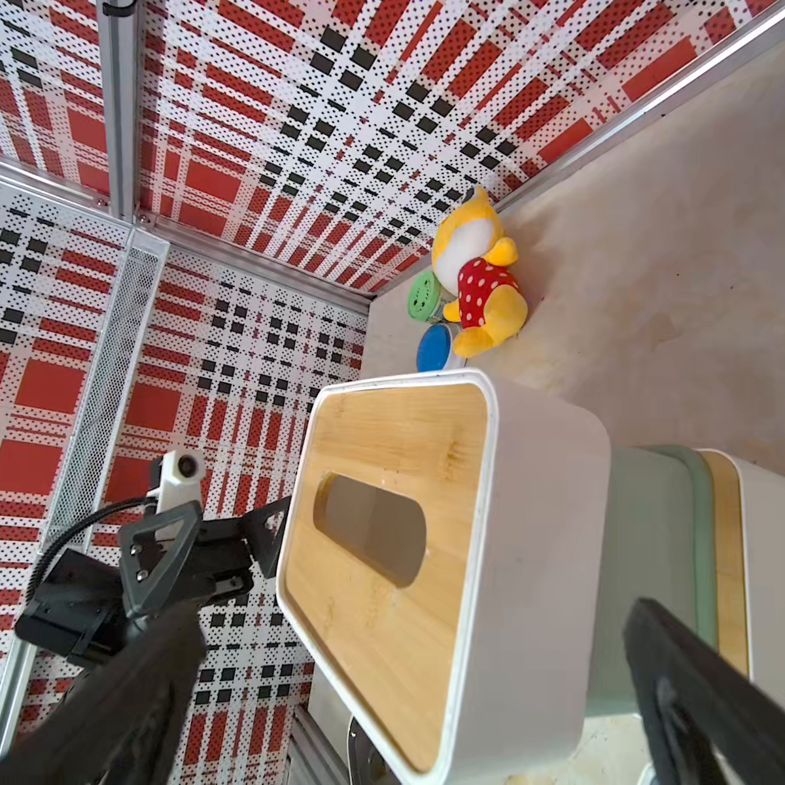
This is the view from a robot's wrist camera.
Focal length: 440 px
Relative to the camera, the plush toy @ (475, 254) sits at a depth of 20 inches.
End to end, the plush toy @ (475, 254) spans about 6 inches.
